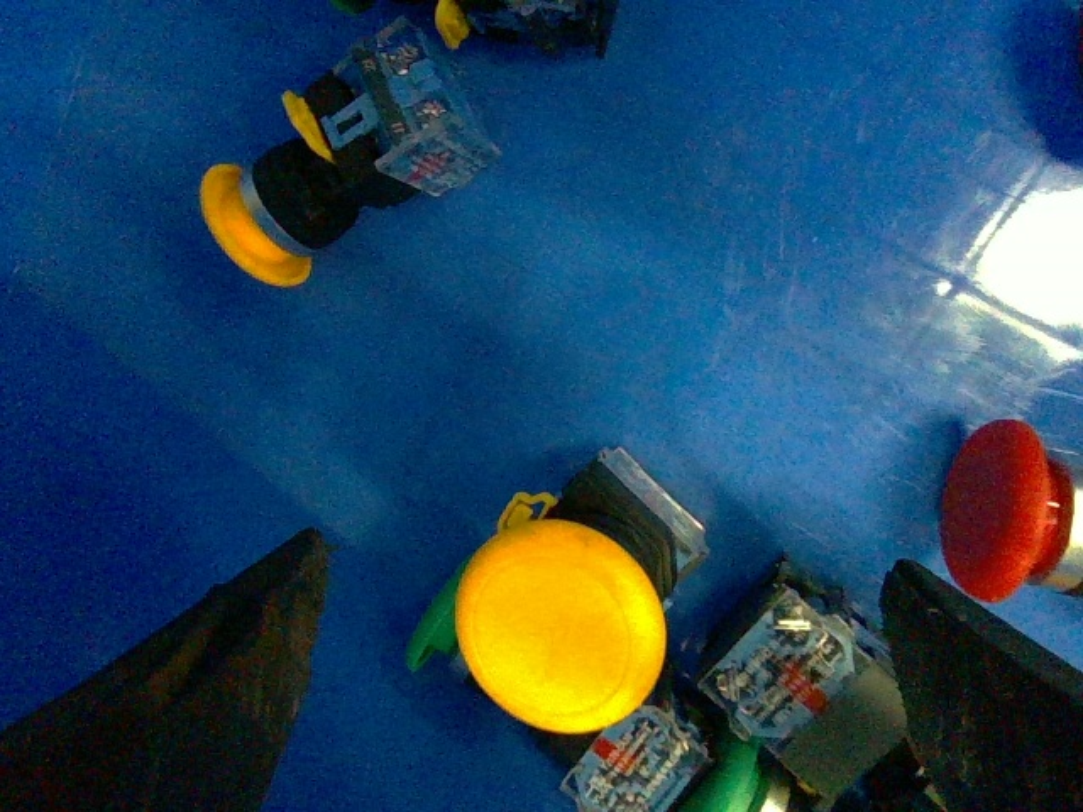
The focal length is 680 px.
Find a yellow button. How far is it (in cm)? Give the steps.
Position in the image: (559, 609)
Edges: (482, 548), (639, 704)
Apparent size = √((639 - 482)² + (704 - 548)²) = 221 px
Real size ≈ 3.6 cm
Depth = focal length × real size / apparent size = 680 × 3.6 / 221 = 11.1 cm
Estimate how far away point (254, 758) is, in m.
0.08
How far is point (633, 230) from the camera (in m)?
0.17
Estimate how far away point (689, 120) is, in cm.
16.7
